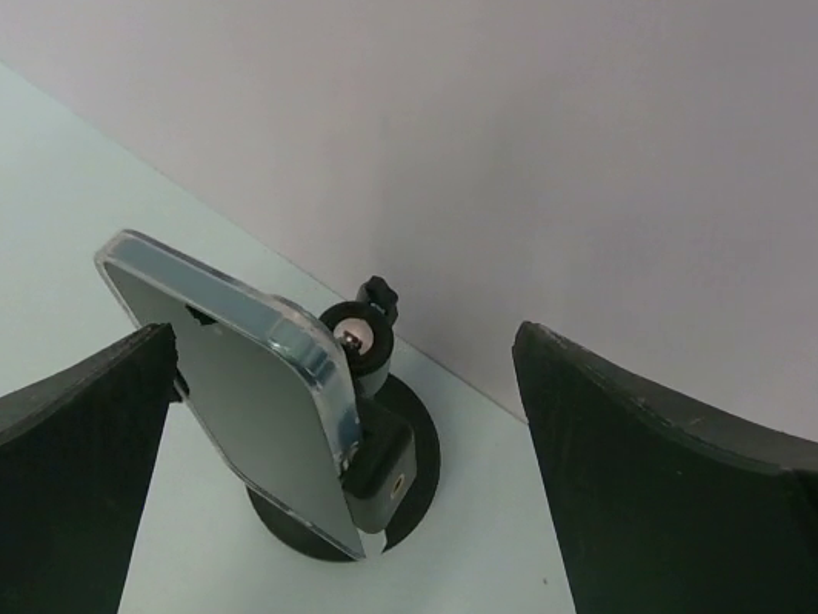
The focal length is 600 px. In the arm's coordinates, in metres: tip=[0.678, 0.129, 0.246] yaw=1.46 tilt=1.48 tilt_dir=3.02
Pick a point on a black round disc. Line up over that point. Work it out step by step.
Black round disc: at (397, 397)
Going straight down, the gripper lands at: (316, 519)
Error right in the picture ≈ 0.046 m
Error up in the picture ≈ 0.066 m
Picture right, in the arm's axes = (cos(yaw), sin(yaw)) = (cos(1.46), sin(1.46)) = (0.111, 0.994)
Picture up, in the arm's axes = (-sin(yaw), cos(yaw)) = (-0.994, 0.111)
Move = error right × picture right + error up × picture up = 0.046 × (0.111, 0.994) + 0.066 × (-0.994, 0.111) = (-0.060, 0.053) m
New position = tip + move = (0.678, 0.129) + (-0.060, 0.053) = (0.618, 0.182) m
Distance to move = √((-0.060)² + 0.053²) = 0.080 m
Lined up before the move (within 0.02 m)? 0.080 ≥ 0.02, so no
